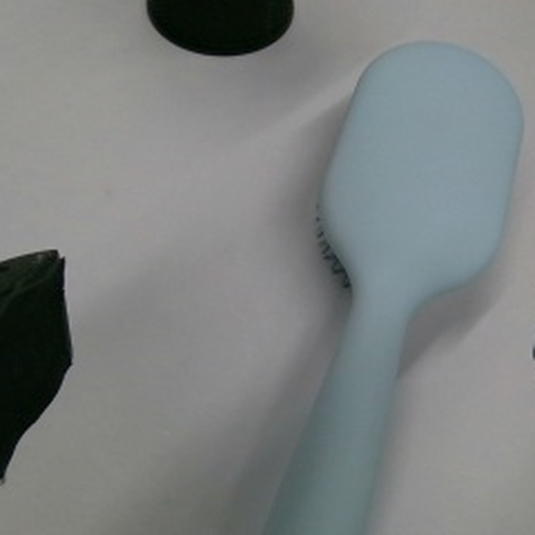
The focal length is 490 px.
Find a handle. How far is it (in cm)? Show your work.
Pixel: (322, 500)
Endpoints: (313, 412), (382, 438)
Size in the image = sqrt((382 - 313)^2 + (438 - 412)^2) = 74 px
True size ≈ 2.3 cm
Distance from the camera = focal length * true size / size in the image = 490 * 2.3 / 74 = 15.2 cm
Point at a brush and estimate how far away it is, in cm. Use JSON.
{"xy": [420, 170], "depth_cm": 18.4}
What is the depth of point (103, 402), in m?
0.175
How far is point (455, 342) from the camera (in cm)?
19.7
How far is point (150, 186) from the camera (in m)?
0.219
